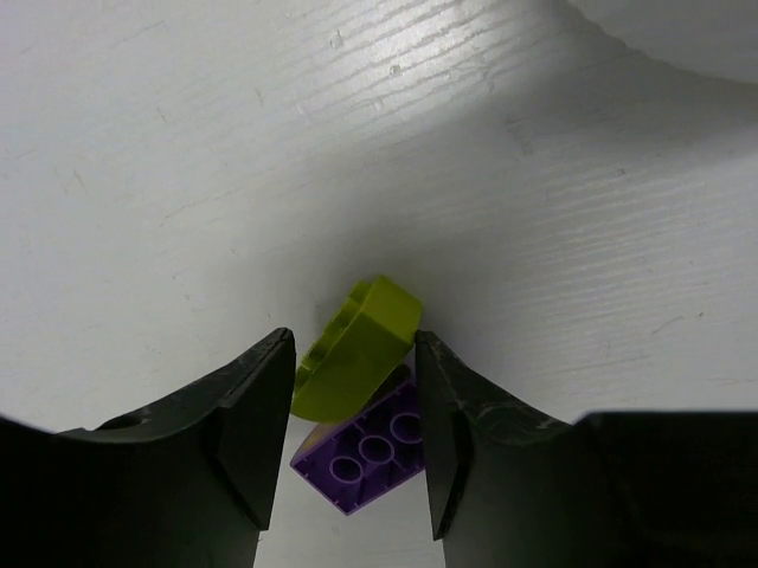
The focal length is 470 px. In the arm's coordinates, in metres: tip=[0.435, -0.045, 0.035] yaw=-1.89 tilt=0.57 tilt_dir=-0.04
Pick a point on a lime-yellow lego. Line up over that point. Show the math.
Lime-yellow lego: pixel (367, 340)
Where the gripper would land: (353, 340)
Gap right in the picture ≈ 0.006 m
Gap up in the picture ≈ 0.004 m
Picture right, in the arm's axes = (cos(yaw), sin(yaw)) = (cos(-1.89), sin(-1.89)) = (-0.314, -0.949)
Picture up, in the arm's axes = (-sin(yaw), cos(yaw)) = (0.949, -0.314)
Move = gap right × picture right + gap up × picture up = 0.006 × (-0.314, -0.949) + 0.004 × (0.949, -0.314) = (0.002, -0.007) m
New position = tip + move = (0.435, -0.045) + (0.002, -0.007) = (0.437, -0.052) m
Distance to move = √(0.002² + (-0.007)²) = 0.007 m
Lined up to begin with (within 0.02 m)? 0.007 < 0.02, so yes
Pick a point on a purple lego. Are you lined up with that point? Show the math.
Purple lego: pixel (353, 460)
Where the gripper would land: (353, 340)
Gap right in the picture ≈ -0.001 m
Gap up in the picture ≈ -0.050 m
Picture right, in the arm's axes = (cos(yaw), sin(yaw)) = (cos(-1.89), sin(-1.89)) = (-0.314, -0.949)
Picture up, in the arm's axes = (-sin(yaw), cos(yaw)) = (0.949, -0.314)
Move = gap right × picture right + gap up × picture up = -0.001 × (-0.314, -0.949) + (-0.050) × (0.949, -0.314) = (-0.047, 0.017) m
New position = tip + move = (0.435, -0.045) + (-0.047, 0.017) = (0.388, -0.028) m
Distance to move = √((-0.047)² + 0.017²) = 0.050 m
Lined up (within 0.02 m)? 0.050 ≥ 0.02, so no
